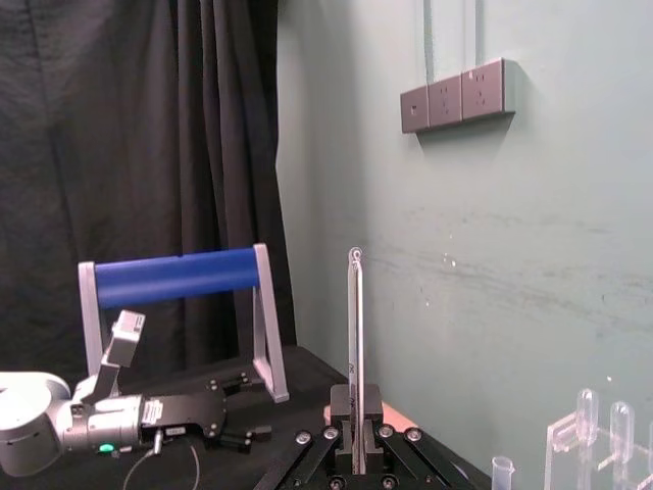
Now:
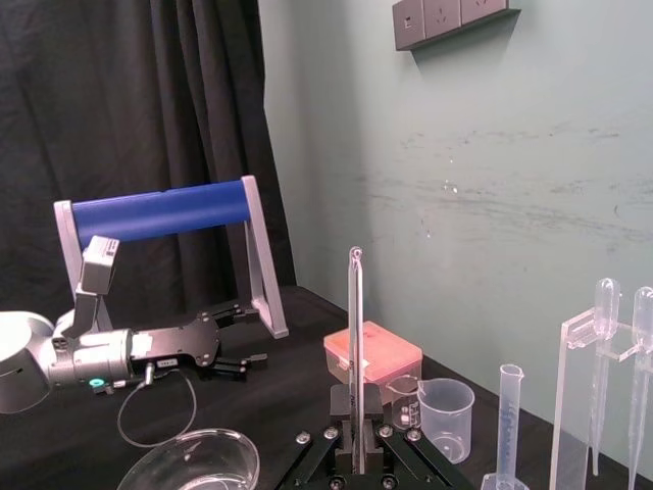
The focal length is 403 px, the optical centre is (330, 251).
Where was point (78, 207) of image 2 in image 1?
[100, 269]
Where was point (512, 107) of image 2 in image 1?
[508, 194]
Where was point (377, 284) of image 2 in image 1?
[375, 345]
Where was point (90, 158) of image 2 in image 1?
[106, 208]
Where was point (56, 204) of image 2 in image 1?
[81, 265]
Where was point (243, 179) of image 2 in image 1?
[255, 246]
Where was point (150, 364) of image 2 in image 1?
[159, 432]
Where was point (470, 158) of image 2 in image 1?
[469, 236]
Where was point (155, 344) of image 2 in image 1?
[165, 412]
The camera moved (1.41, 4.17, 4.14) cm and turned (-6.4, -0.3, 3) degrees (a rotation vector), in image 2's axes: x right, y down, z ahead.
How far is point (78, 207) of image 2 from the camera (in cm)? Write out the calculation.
Match in image 1: (100, 269)
Lens distortion: small
With the camera's turn undone = (100, 269) rotated by (6.4, 0.3, -3) degrees = (103, 236)
Shift in y = 236 - 207 = 29 px
Pixels from centre = 236 - 251 = -15 px
Depth = (focal length * move down - pixels from centre * move ahead) / shift = (403 * 4.17 - (-15) * 4.14) / 29 = (1680.51 - (-62.1)) / 29 = 1742.61 / 29 = 60.1 cm
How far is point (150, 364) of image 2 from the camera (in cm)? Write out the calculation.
Match in image 1: (159, 432)
Lens distortion: small
With the camera's turn undone = (159, 432) rotated by (6.4, 0.3, -3) degrees = (177, 388)
Shift in x = 177 - 150 = 27 px
Pixels from centre = 177 - 330 = -153 px
Depth = (focal length * move right - pixels from centre * move ahead) / shift = (403 * 1.41 - (-153) * 4.14) / 27 = (568.23 - (-633.42)) / 27 = 1201.65 / 27 = 44.5 cm
